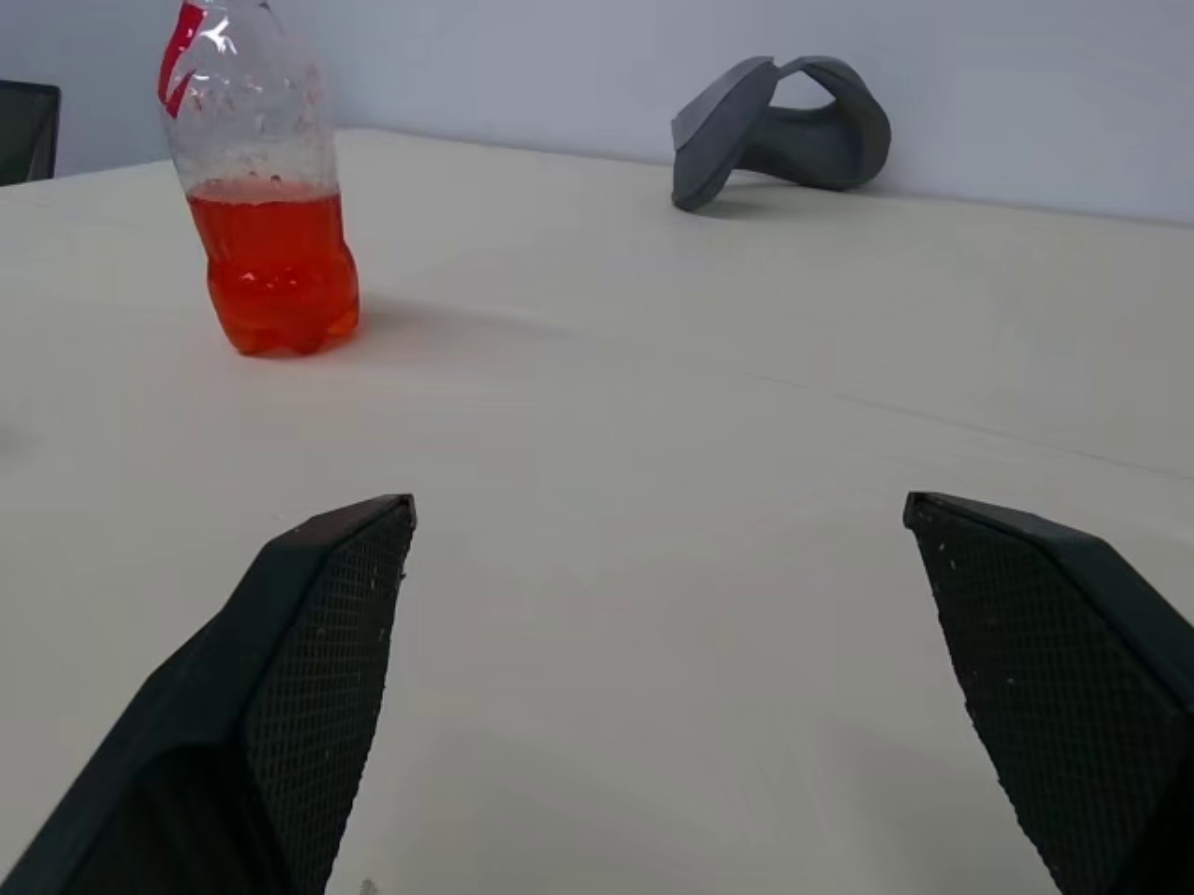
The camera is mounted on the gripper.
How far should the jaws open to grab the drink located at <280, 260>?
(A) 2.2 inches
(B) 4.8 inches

A

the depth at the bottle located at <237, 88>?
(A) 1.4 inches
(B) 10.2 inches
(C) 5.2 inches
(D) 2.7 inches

B

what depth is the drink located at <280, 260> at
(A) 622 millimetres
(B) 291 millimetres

B

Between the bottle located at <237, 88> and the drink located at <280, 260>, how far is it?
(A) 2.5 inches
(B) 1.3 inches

A

